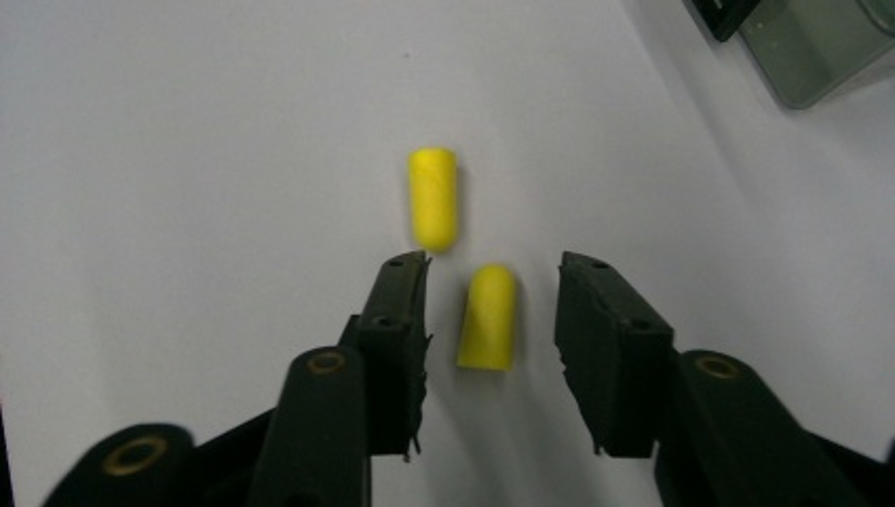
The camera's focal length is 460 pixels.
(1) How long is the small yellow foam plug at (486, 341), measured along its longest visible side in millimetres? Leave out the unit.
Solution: 23
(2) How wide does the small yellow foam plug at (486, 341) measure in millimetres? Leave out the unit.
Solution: 11
